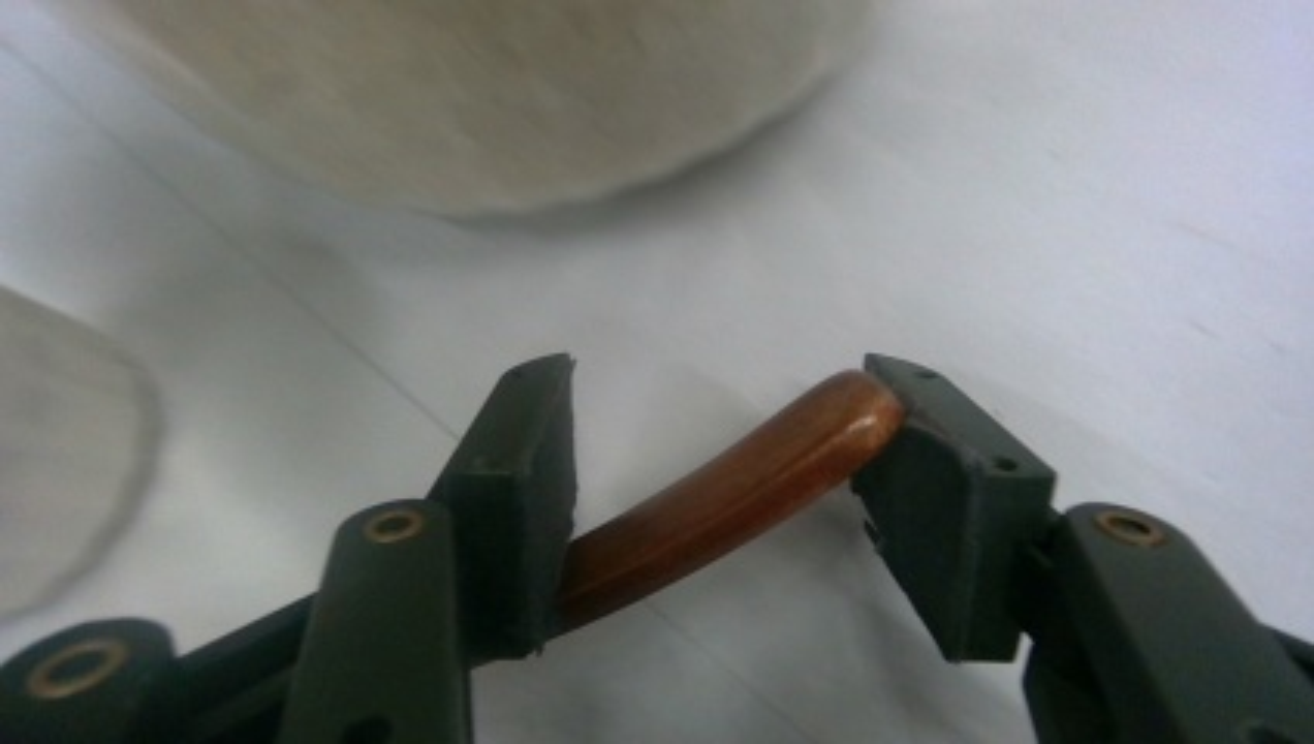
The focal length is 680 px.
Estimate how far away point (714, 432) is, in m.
0.119
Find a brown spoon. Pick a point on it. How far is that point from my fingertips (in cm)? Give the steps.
Where the fingertips would meet: at (709, 410), depth ≈ 11.2 cm
Brown spoon: at (729, 494), depth ≈ 8.1 cm
Forward = object depth - fingertip depth = 8.1 - 11.2 = -3.1 cm
Right of the fingertips ≈ 0.0 cm
Down from the fingertips ≈ 0.8 cm
Total distance = √(forward² + right² + down²) = √((-3.1)² + 0.0² + 0.8²) = 3.2 cm
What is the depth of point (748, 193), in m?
0.135
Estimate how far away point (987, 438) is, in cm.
7.3
